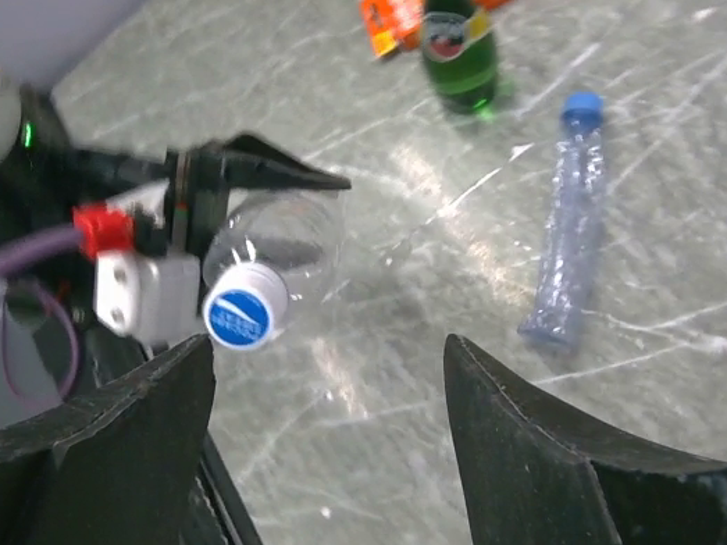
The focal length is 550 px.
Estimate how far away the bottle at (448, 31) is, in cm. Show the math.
Physical span ≈ 5.9 cm
Endpoints: (421, 33), (491, 29)
Span in the image = sqrt((491 - 421)^2 + (33 - 29)^2) = 70 px
Distance = focal length * physical span / span in the image = 550 * 5.9 / 70 = 46.4 cm
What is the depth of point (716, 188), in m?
0.45
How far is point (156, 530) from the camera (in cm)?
10.5
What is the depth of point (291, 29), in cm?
64.0
